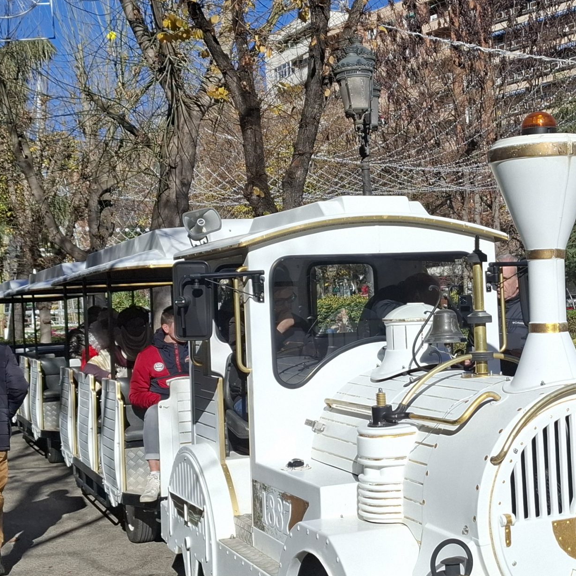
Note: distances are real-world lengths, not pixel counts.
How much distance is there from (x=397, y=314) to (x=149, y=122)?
47.0 ft

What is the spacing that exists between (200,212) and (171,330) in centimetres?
173

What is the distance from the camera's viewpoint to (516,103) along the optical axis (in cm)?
2360

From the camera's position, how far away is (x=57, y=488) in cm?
1169

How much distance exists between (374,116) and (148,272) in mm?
2915

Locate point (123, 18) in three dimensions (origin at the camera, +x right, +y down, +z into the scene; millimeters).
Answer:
(-2499, -4154, 15781)

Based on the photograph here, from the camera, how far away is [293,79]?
73.2ft

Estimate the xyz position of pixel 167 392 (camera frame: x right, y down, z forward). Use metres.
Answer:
(-0.90, 0.79, 7.74)

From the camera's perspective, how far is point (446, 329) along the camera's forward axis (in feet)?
16.1

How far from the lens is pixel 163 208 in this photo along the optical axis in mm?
14729

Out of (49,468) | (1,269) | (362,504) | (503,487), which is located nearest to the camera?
(503,487)

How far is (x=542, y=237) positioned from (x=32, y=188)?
16.4 m

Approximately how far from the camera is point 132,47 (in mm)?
16984

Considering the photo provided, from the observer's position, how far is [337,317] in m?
5.52

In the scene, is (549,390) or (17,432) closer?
(549,390)

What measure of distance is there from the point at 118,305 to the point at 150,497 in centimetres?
1614

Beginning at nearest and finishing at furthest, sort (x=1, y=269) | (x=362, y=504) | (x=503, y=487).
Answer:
1. (x=503, y=487)
2. (x=362, y=504)
3. (x=1, y=269)

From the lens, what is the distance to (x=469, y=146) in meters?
21.3

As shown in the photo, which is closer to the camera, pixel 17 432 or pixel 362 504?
pixel 362 504

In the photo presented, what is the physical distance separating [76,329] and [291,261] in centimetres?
991

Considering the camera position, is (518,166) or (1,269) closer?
(518,166)

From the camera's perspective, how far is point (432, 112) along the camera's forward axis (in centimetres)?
2251

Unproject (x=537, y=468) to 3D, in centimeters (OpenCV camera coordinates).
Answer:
(95, 68, 374)
